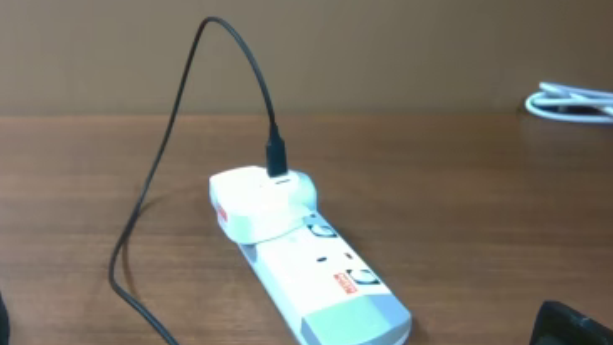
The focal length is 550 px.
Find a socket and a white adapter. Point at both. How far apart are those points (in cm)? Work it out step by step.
Socket: at (309, 267), depth ~ 35.7 cm
White adapter: at (262, 200), depth ~ 37.4 cm
Gap across the image ~ 5.2 cm
Depth gap = 37.4 - 35.7 = 1.7 cm
Straight-line distance = sqrt(gap across the image**2 + depth gap**2) = sqrt(5.2**2 + 1.7**2) = 5.5 cm
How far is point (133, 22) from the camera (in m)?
0.608
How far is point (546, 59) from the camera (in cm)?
63.3
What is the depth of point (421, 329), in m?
0.340
